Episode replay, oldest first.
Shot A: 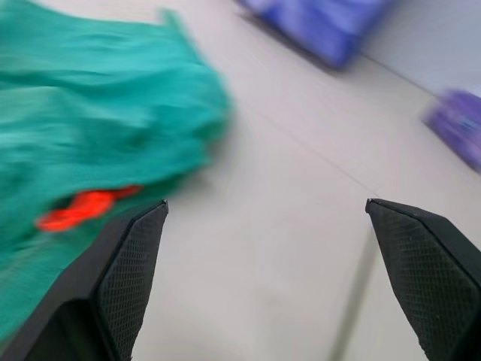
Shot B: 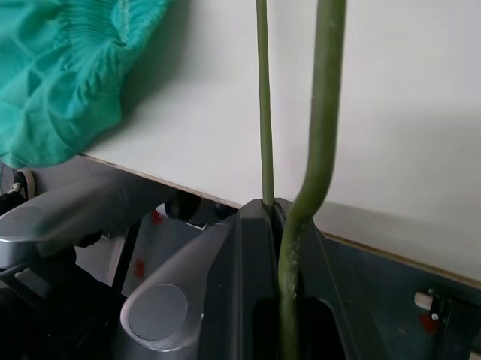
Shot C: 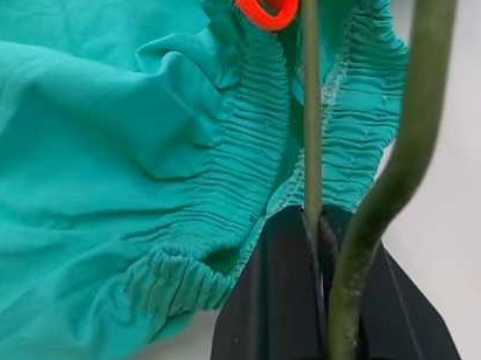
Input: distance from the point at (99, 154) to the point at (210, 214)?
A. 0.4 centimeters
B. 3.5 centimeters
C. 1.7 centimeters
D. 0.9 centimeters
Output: B.
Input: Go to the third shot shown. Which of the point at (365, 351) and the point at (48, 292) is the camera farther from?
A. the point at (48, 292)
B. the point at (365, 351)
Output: A.
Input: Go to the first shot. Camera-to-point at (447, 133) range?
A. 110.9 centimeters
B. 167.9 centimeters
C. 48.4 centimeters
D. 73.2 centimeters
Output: C.
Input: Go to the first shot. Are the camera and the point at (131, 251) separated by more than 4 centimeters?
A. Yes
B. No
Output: A.
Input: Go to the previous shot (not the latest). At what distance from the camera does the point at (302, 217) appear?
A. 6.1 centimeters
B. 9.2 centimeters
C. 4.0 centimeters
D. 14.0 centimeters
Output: A.
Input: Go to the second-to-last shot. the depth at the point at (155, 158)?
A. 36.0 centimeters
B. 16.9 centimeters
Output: B.
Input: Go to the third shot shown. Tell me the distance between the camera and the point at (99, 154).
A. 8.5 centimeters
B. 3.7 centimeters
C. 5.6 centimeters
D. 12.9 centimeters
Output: D.
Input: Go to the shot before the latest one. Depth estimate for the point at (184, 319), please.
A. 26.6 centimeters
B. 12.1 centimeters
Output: A.
